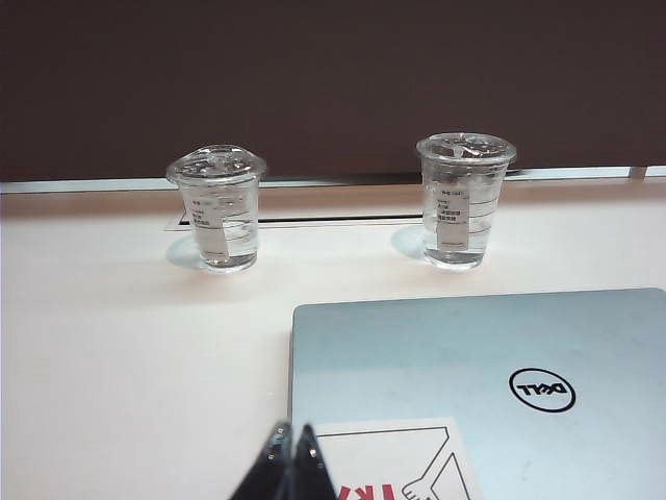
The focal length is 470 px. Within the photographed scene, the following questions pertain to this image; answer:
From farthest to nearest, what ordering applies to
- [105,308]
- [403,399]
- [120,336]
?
1. [105,308]
2. [120,336]
3. [403,399]

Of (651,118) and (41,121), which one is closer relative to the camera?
(41,121)

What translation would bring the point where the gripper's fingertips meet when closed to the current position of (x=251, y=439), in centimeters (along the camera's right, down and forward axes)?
(-4.9, 8.2, 20.9)

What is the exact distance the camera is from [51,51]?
619mm

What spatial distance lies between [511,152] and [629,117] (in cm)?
38.8

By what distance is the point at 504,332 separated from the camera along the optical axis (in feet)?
1.208

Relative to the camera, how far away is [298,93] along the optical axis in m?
0.667

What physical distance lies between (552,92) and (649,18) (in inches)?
6.08

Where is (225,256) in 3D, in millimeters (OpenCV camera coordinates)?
(-121, 6, 489)

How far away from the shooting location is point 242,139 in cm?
69.4

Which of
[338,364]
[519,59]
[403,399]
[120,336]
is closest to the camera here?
[403,399]

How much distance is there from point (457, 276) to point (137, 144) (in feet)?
1.627

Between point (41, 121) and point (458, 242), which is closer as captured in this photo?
point (458, 242)

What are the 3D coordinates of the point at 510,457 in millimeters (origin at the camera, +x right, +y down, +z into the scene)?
(94, 115, 265)

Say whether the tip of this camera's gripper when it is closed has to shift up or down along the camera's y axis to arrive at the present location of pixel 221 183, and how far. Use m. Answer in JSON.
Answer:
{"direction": "up", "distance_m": 0.101}

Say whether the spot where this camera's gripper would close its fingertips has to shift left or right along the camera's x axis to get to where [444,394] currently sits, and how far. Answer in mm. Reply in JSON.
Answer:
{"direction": "right", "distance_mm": 76}

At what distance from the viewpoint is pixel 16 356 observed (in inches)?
14.99

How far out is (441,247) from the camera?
1.614 ft

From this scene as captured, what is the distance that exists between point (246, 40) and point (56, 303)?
1.314ft

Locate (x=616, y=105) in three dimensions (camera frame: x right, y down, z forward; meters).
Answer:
(0.407, -0.216, 0.703)

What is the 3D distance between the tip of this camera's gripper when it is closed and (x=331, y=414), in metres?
0.210

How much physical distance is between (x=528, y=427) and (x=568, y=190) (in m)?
0.533

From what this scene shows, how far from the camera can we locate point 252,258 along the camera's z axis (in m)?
0.512

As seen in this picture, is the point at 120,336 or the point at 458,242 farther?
the point at 458,242

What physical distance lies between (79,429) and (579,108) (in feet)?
2.396

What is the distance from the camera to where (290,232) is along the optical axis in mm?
592

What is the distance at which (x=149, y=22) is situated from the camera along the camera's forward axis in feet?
2.002
